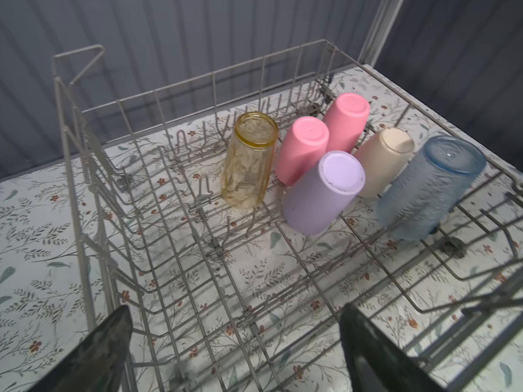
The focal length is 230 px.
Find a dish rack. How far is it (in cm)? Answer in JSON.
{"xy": [167, 241], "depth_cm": 42.0}
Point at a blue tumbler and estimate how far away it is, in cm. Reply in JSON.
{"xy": [441, 172], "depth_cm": 28.6}
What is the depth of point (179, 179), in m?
0.49
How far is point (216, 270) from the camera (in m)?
0.39
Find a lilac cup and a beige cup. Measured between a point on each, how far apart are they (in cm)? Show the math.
Lilac cup: pixel (330, 183), depth ≈ 28.5 cm
Beige cup: pixel (383, 155), depth ≈ 35.0 cm
Offset in the image plane ≈ 11.4 cm
Depth offset = 35.0 − 28.5 = 6.5 cm
Straight-line distance = √(offset in the image plane² + depth offset²) = √(11.4² + 6.5²) = 13.1 cm
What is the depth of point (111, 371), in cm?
8.1
